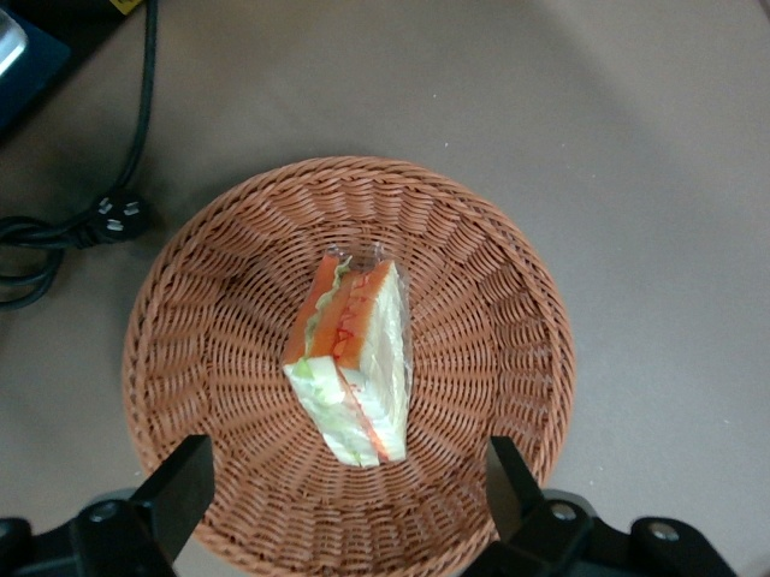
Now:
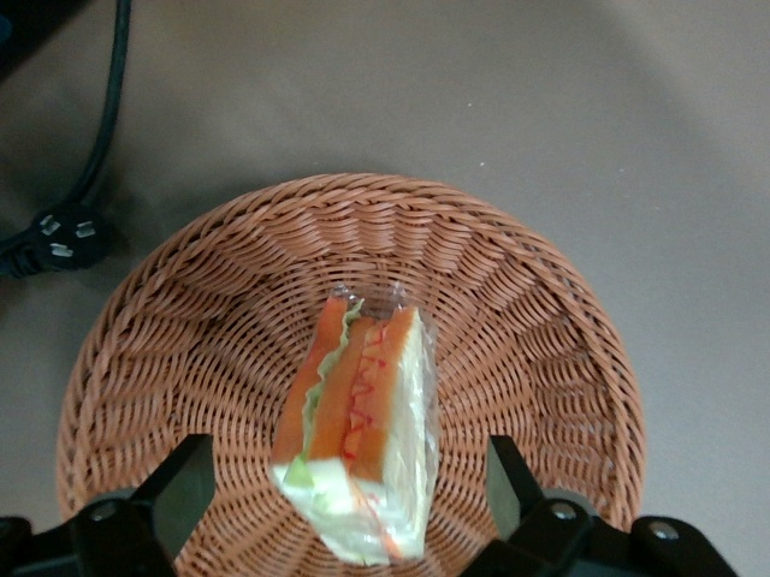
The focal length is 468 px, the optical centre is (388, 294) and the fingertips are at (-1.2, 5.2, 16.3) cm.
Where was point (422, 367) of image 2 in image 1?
[396, 304]
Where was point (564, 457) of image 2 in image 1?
[517, 379]
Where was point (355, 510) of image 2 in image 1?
[344, 399]
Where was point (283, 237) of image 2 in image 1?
[286, 209]
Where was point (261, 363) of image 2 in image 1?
[273, 311]
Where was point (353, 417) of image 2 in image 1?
[341, 333]
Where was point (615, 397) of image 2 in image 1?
[550, 326]
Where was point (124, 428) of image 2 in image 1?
[169, 362]
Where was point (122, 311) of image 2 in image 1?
[166, 269]
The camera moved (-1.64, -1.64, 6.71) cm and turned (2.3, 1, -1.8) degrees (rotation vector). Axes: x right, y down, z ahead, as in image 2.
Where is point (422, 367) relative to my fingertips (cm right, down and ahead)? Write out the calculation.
In image 1: (396, 304)
Lens distortion: small
With the camera's turn undone = (396, 304) rotated by (-2.3, -1, 1.8) degrees = (387, 323)
Disparity in y = 323 - 367 = -44 px
Pixels from centre = 323 - 294 = 29 px
Depth = (focal length × move down - pixels from centre × move ahead) / disparity = (468 × (-1.64) - 29 × 6.71) / (-44) = (-767.52 - 194.59) / (-44) = -962.11 / (-44) = 21.9 cm
Right of the camera = (x - centre x) × depth / focal length = (422 - 388) × 21.9 / 468 = 1.6 cm
Down from the camera = (y - centre y) × depth / focal length = (367 - 294) × 21.9 / 468 = 3.4 cm
From the fingertips = (right, down, depth) - fingertips = (1.6, 3.4, 21.9) - (-1.2, 5.2, 16.3) = (2.8, -1.8, 5.6) cm
Between the fingers? no
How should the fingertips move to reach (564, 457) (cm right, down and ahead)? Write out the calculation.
In image 1: (517, 379)
Lens distortion: small
With the camera's turn undone = (517, 379) rotated by (-2.3, -1, 1.8) degrees = (506, 402)
Disparity in x = 506 - 564 = -58 px
Pixels from centre = 506 - 388 = 118 px
Depth = (focal length × move right - pixels from centre × move ahead) / disparity = (468 × (-1.64) - 118 × 6.71) / (-58) = (-767.52 - 791.78) / (-58) = -1559.3 / (-58) = 26.9 cm
Right of the camera = (x - centre x) × depth / focal length = (564 - 388) × 26.9 / 468 = 10.1 cm
Down from the camera = (y - centre y) × depth / focal length = (457 - 294) × 26.9 / 468 = 9.4 cm
From the fingertips = (right, down, depth) - fingertips = (10.1, 9.4, 26.9) - (-1.2, 5.2, 16.3) = (11.3, 4.2, 10.6) cm
Between the fingers? no
